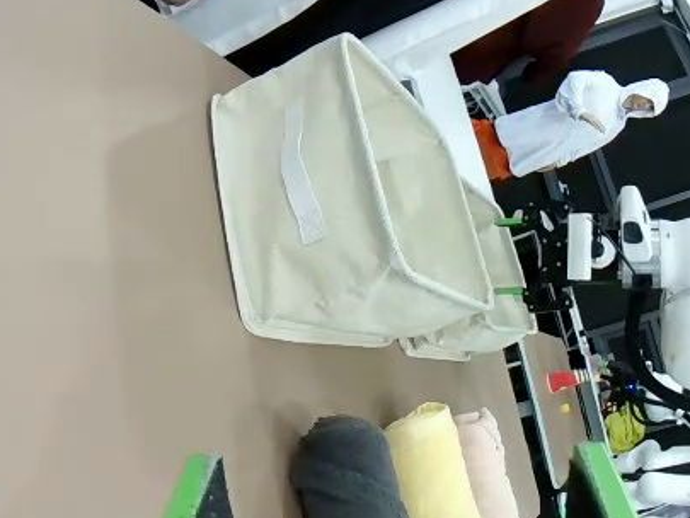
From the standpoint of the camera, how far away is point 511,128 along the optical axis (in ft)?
9.616

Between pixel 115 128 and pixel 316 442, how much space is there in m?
0.269

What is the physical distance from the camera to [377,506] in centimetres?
41.5

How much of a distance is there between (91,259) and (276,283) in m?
0.155

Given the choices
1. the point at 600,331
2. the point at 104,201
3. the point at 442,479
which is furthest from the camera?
the point at 600,331

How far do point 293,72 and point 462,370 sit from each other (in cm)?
59.9

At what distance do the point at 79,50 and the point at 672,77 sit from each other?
16.241 feet

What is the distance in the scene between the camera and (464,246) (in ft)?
2.245

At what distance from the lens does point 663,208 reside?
4269mm

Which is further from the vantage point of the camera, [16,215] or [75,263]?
[75,263]

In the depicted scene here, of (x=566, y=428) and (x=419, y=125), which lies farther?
(x=566, y=428)

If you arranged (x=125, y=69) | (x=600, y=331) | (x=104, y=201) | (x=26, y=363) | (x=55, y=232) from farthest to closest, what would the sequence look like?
(x=600, y=331), (x=125, y=69), (x=104, y=201), (x=55, y=232), (x=26, y=363)

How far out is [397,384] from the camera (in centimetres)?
69.3

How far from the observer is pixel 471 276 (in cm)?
67.4

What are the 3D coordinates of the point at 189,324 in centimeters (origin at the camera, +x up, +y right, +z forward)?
(-4.4, -10.7, 41.3)

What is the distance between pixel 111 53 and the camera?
42.2 cm

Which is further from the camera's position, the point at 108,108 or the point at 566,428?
the point at 566,428

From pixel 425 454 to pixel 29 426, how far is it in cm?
39.6

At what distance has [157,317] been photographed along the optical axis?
0.386 metres

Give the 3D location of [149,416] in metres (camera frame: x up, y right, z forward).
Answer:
(-0.093, -0.118, 0.349)

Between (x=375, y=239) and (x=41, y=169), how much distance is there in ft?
0.740

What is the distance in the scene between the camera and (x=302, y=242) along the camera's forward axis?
1.494 feet

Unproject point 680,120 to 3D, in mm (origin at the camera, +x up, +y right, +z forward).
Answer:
(1126, 2606, 4269)
